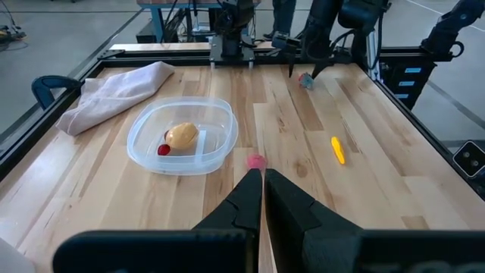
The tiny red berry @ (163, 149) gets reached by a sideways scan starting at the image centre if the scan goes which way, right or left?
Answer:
left
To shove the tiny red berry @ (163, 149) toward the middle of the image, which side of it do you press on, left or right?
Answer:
left
